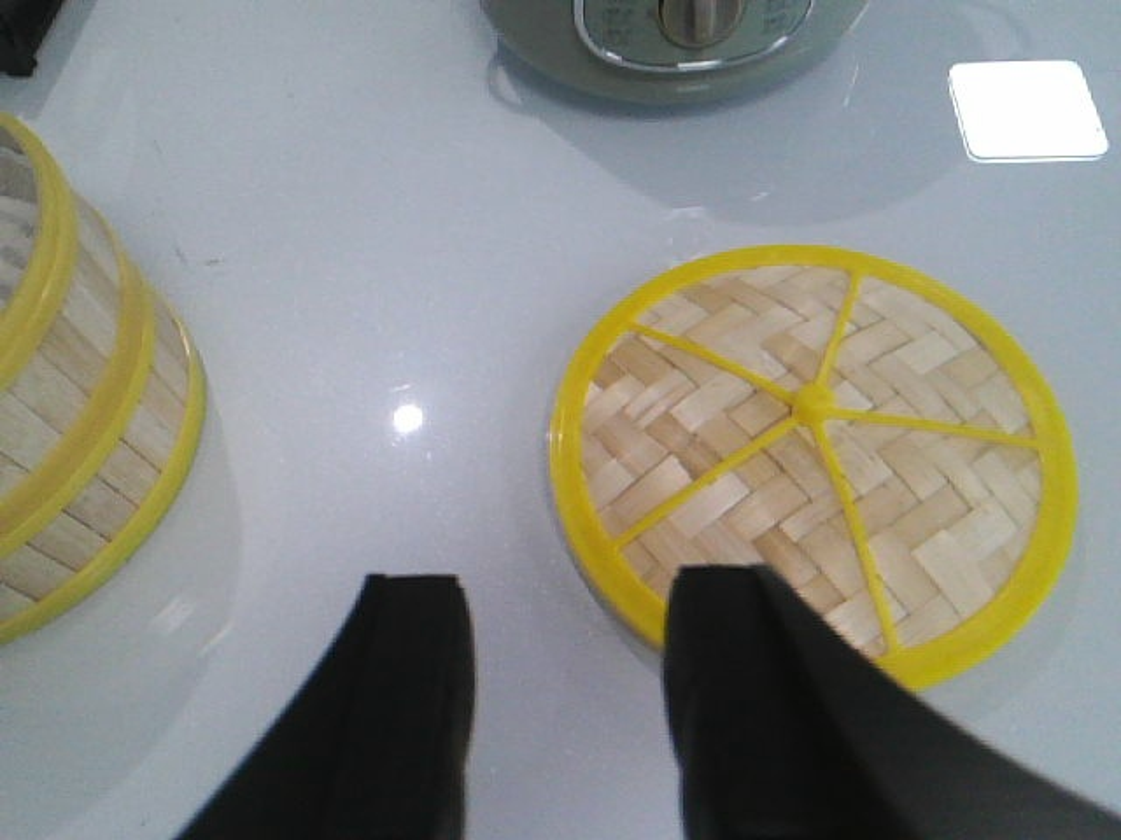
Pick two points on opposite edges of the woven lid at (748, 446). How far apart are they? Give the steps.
Real span ~ 21.7 cm
Edges: (556, 414), (1074, 501)
Span in pixels = sqrt((1074 - 556)**2 + (501 - 414)**2) = 525 px
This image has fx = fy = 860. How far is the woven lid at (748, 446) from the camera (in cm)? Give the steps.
Depth = focal length * real span / span in pixels = 860 * 21.7 / 525 = 35.5 cm
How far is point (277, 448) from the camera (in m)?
0.41
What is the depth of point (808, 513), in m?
0.34
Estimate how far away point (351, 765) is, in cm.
7.7
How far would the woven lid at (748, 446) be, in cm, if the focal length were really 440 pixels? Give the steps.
Depth = focal length * real span / span in pixels = 440 * 21.7 / 525 = 18.2 cm
